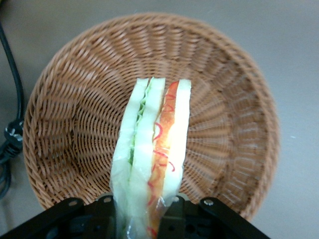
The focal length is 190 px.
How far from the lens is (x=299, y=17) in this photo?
0.270m

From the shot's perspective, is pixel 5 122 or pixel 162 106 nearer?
pixel 162 106

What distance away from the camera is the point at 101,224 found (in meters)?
0.089

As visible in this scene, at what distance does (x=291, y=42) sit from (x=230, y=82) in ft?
0.402

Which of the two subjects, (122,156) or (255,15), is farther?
(255,15)

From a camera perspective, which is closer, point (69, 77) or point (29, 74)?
point (69, 77)

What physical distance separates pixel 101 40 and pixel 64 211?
0.598 ft

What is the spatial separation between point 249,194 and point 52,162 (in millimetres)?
242

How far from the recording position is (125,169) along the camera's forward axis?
11.8cm

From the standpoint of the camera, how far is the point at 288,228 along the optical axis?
11.26 inches

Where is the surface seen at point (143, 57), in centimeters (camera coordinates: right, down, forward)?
(-2.3, -8.5, 25.5)

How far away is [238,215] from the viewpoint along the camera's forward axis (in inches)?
3.99

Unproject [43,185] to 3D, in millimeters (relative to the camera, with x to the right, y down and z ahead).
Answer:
(-136, 73, 222)

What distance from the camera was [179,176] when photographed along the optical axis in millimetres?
118

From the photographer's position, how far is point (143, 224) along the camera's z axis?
10.7 cm

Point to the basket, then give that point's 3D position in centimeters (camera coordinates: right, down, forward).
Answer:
(70, 124), at (-12.1, 0.3, 25.8)

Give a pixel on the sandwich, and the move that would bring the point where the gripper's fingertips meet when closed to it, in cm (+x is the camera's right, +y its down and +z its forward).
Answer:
(155, 144), offset (0.9, -3.9, -4.4)

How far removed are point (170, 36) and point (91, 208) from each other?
0.196 metres

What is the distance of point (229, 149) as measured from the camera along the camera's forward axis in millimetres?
261
